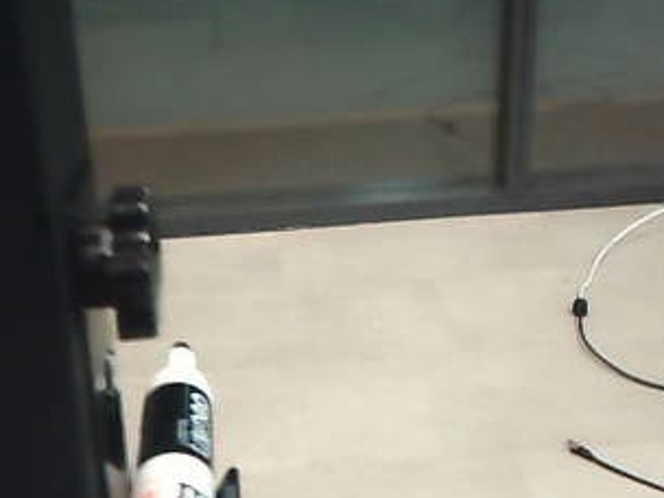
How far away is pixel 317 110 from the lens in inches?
89.88

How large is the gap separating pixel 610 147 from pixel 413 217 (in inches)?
19.52

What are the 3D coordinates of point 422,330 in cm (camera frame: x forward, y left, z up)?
(192.9, -17.4, -15.8)

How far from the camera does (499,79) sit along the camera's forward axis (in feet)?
7.594

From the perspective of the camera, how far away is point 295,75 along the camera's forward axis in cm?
224.0

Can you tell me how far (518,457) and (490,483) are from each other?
8.3 cm

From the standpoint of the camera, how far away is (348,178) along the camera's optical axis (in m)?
2.367

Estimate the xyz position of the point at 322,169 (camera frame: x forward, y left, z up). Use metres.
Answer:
(2.345, 0.024, 0.188)

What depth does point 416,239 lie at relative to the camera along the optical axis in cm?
230.8

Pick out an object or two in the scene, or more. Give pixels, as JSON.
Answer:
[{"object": "white cable", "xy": [658, 212]}]

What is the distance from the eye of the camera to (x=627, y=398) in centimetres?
172.2

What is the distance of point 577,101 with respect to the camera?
237.4 cm

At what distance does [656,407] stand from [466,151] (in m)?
0.871

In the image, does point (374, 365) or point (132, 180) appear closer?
point (374, 365)

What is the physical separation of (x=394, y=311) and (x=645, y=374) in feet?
1.577

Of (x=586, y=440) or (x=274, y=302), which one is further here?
(x=274, y=302)

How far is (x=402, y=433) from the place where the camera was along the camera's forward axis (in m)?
1.619

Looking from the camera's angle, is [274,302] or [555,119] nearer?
[274,302]
